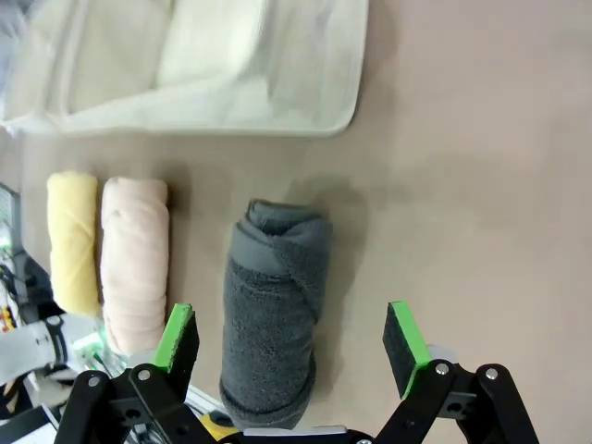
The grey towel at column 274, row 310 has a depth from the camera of 21.9cm.
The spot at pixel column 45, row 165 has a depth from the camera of 57.8cm.
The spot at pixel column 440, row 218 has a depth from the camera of 23.0cm.
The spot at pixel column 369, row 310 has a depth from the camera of 26.3cm.
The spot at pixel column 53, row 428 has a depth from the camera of 79.7cm.
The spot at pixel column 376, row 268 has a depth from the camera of 25.7cm.
